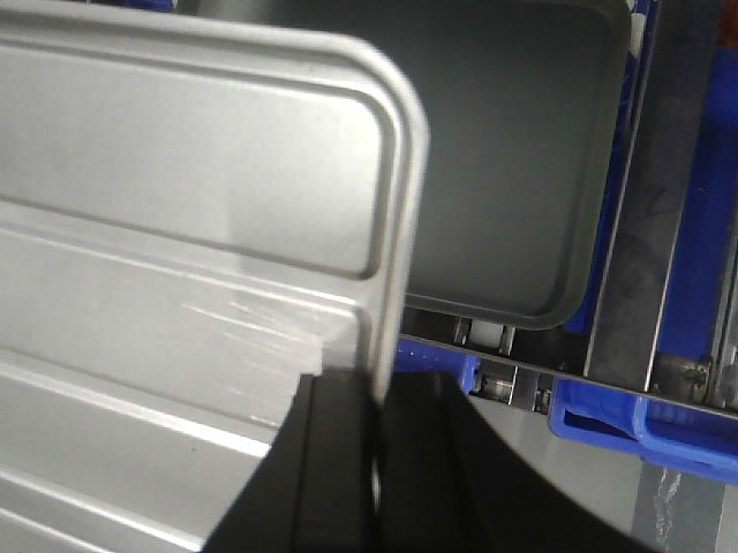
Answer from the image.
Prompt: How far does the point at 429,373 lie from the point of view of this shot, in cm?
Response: About 11.4 centimetres.

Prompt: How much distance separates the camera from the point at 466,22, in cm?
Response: About 41.5 centimetres.

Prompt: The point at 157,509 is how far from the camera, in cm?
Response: About 17.2 centimetres.

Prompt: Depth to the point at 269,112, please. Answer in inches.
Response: About 5.6 inches.

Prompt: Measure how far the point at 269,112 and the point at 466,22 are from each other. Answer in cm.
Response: About 31.9 centimetres.

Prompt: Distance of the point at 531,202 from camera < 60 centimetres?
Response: Yes.

